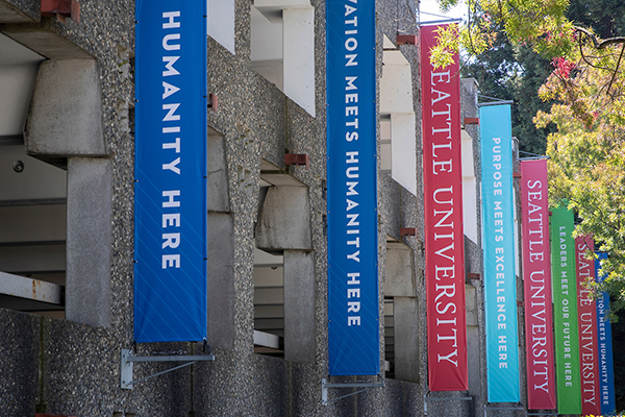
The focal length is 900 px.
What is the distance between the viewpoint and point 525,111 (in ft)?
126

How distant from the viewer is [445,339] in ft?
47.3

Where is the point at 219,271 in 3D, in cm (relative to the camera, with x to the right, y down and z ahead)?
(-88, 60, 851)

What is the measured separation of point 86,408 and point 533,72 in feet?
114

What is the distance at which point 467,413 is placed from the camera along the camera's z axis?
1877 centimetres

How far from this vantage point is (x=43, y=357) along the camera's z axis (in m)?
5.50

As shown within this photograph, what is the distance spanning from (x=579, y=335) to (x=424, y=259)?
14.3 metres

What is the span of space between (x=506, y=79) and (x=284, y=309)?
31.1m

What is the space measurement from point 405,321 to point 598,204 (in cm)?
767

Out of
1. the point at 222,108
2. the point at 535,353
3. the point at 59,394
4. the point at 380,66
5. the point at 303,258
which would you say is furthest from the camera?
the point at 535,353

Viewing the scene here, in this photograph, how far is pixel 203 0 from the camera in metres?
6.63

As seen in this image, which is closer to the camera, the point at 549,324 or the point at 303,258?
the point at 303,258

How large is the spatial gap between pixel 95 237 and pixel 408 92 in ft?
33.5

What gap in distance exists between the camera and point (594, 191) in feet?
67.5

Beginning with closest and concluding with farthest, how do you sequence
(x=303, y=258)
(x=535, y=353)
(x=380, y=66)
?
1. (x=303, y=258)
2. (x=380, y=66)
3. (x=535, y=353)

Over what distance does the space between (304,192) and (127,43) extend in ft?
14.6

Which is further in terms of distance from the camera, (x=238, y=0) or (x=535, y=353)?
(x=535, y=353)

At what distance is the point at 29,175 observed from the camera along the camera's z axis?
384 inches

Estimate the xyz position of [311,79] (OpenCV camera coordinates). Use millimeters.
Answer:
(-6, -1590, 11117)

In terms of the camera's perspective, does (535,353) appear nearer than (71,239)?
No

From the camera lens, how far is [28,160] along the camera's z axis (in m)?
9.60

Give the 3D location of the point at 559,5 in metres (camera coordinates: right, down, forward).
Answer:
(2.60, -2.13, 9.45)

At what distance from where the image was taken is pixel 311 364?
10.6m
